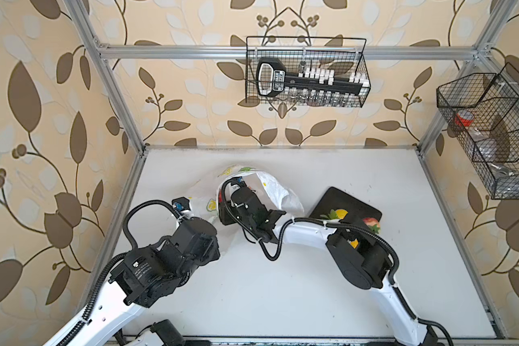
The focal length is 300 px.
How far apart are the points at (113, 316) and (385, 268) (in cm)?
49.6
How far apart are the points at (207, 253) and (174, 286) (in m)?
0.08
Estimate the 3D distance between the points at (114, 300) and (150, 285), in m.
0.06
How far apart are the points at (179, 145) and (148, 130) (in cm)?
13.4
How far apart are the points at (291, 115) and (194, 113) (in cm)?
37.4
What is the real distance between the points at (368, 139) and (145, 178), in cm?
91.3
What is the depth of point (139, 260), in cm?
46.8
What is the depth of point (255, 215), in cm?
77.0
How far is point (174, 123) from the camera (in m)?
1.18
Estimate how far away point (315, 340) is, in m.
0.78
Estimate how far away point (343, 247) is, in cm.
57.0
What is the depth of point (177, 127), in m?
1.20
